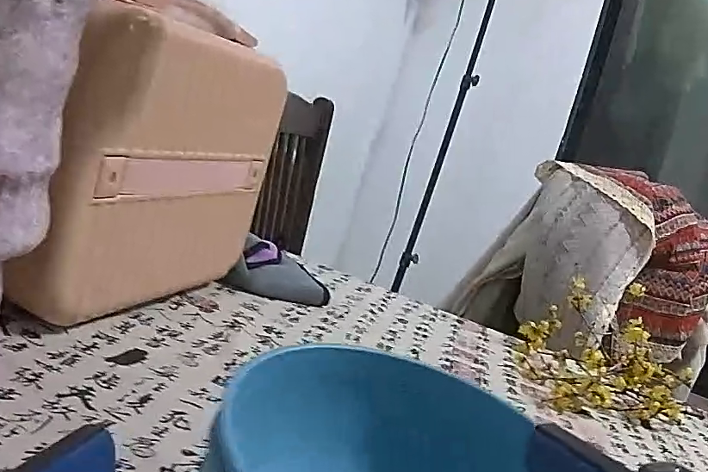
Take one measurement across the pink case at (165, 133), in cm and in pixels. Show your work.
Actual size: about 23.4 cm
Endpoints: (104, 315), (200, 30)
Apparent size = sqrt((200 - 104)^2 + (315 - 30)^2) = 301 px
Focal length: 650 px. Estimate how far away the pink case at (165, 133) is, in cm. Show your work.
Depth = focal length * actual size / apparent size = 650 * 23.4 / 301 = 50.5 cm
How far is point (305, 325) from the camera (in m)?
0.670
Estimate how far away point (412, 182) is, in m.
2.111
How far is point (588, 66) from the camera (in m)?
2.081
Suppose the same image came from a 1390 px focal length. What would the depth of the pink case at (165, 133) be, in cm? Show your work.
Depth = focal length * actual size / apparent size = 1390 * 23.4 / 301 = 108.1 cm
